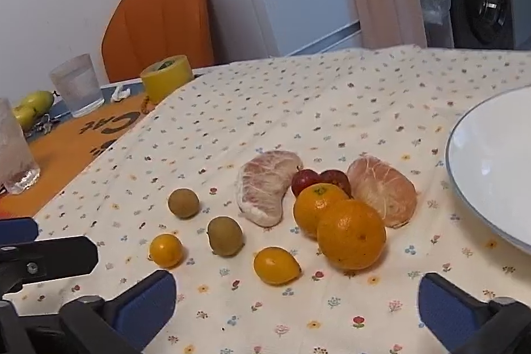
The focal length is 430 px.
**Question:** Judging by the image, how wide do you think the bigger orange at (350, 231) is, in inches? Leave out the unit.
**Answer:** 1.6

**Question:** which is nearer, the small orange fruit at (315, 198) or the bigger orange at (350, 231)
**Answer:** bigger orange

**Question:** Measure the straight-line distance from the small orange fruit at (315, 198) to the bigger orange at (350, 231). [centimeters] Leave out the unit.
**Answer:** 4.6

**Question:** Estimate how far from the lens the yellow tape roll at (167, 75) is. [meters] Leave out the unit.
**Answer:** 0.604

